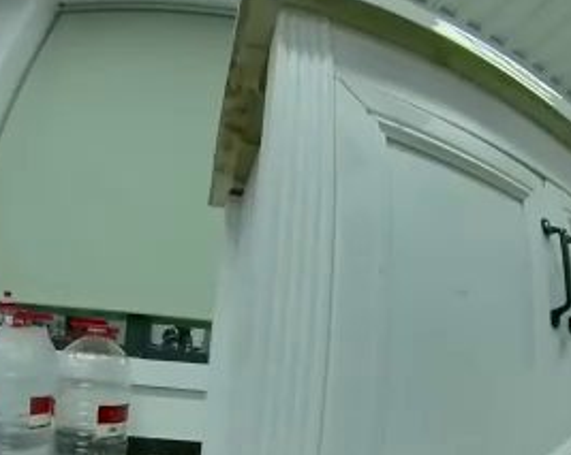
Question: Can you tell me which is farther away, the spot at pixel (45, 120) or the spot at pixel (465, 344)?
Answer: The spot at pixel (45, 120).

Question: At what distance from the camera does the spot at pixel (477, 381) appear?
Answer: 23.9cm.

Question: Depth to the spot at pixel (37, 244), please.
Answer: 126.9cm.

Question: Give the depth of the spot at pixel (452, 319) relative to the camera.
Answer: 25.2cm.

